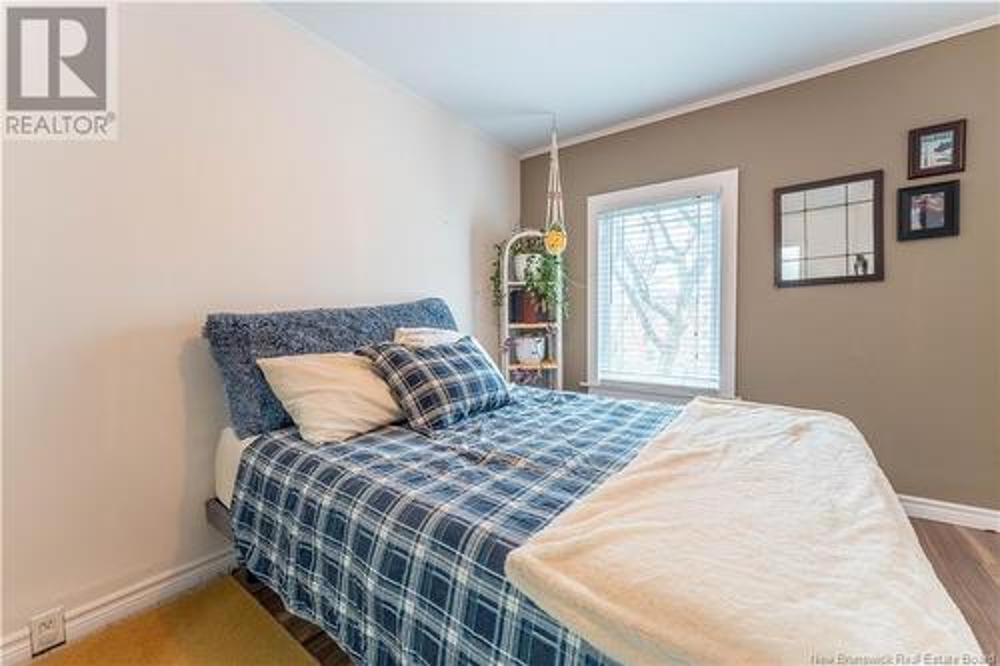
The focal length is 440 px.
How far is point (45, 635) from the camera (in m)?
1.405
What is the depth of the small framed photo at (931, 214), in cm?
211.9
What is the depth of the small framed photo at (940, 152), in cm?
209.4
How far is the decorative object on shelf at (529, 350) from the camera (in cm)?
299.6
